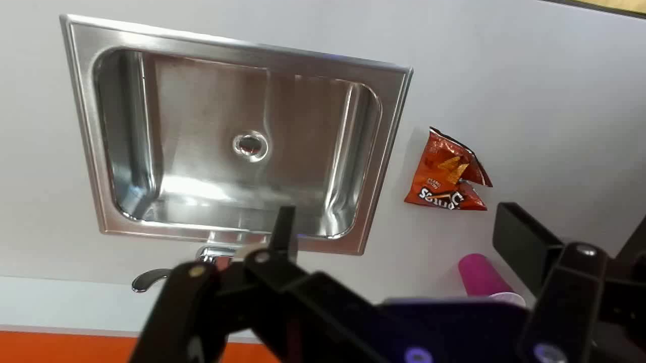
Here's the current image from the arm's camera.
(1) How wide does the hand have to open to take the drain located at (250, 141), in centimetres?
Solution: 6.6 centimetres
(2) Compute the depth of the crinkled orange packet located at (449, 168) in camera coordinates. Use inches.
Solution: 24.5 inches
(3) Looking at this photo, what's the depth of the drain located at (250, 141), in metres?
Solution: 0.695 metres
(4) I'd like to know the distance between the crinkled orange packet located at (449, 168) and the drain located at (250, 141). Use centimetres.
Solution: 36.2 centimetres
